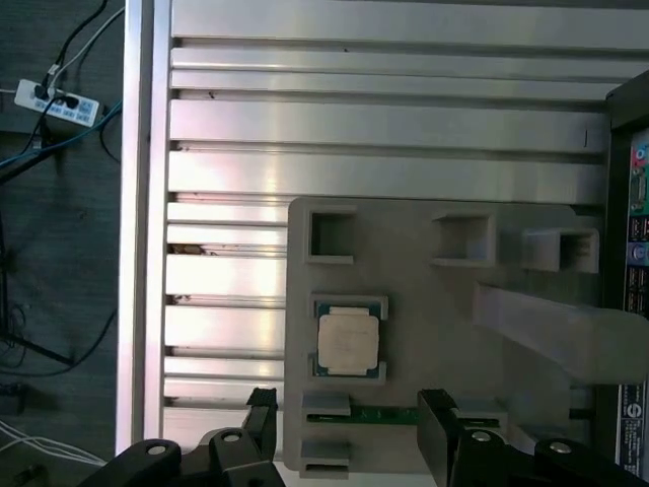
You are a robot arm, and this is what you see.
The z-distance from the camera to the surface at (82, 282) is 114.0 cm.
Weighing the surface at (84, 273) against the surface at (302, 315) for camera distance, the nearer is the surface at (302, 315).
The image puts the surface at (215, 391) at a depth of 31.0 cm.
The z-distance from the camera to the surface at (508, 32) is 30.4 cm.
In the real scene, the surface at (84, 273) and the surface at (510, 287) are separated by 117.8 cm, point to point.
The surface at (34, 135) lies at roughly 107.2 cm from the camera.
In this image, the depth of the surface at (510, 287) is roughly 30.1 cm.
